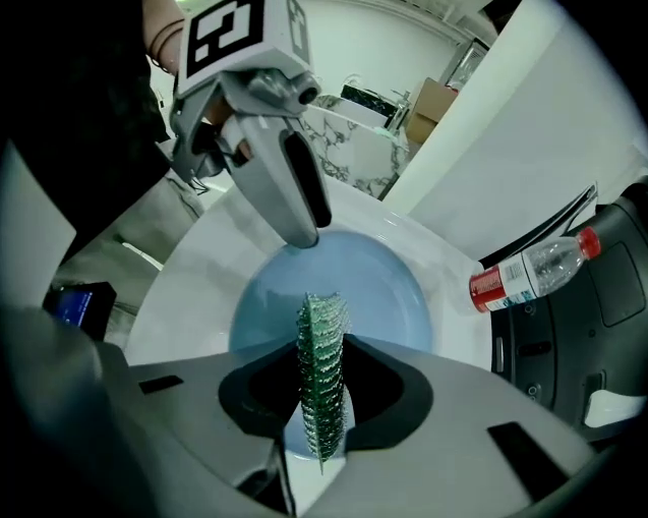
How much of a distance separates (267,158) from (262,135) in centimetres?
1.5

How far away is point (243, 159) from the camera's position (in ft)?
0.25

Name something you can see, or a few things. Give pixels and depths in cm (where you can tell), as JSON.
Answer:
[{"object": "plate", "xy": [391, 294], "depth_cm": 19.0}, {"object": "thin green scrubber", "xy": [321, 349]}]

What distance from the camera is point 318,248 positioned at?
0.605 ft

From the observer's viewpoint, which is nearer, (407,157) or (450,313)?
(450,313)

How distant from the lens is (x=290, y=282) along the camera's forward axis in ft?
0.55

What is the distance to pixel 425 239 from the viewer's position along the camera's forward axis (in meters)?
0.24

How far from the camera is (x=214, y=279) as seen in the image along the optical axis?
0.15 m

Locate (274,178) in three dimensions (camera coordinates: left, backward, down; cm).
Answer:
(2.9, -8.1, -4.7)

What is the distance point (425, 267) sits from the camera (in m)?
0.23

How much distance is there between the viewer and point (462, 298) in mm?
209

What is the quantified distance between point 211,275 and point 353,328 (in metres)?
0.17

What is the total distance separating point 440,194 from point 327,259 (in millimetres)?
235

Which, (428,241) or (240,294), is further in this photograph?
(428,241)

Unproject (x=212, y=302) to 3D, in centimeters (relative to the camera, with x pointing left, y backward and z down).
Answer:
(12.0, -14.1, 4.7)

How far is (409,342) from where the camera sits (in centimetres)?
16.6

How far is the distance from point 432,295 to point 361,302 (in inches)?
5.15

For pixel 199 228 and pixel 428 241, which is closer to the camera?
pixel 199 228
